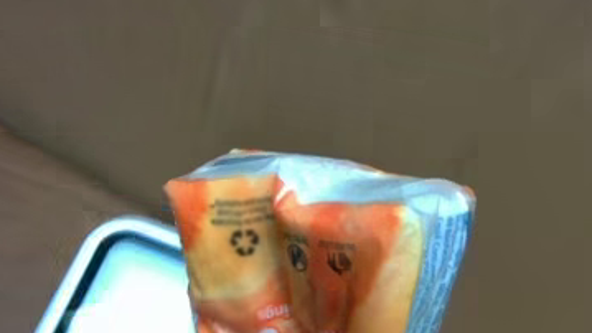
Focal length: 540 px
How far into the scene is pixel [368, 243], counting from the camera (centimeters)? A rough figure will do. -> It's 8 cm away.
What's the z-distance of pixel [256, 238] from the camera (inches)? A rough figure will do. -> I'd say 4 in.
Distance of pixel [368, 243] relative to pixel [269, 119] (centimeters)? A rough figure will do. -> I get 25 cm.
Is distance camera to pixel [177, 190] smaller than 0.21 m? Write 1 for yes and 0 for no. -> 1
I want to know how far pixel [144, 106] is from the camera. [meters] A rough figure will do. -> 0.37 m from the camera.
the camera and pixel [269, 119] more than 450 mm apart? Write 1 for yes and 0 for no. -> 0
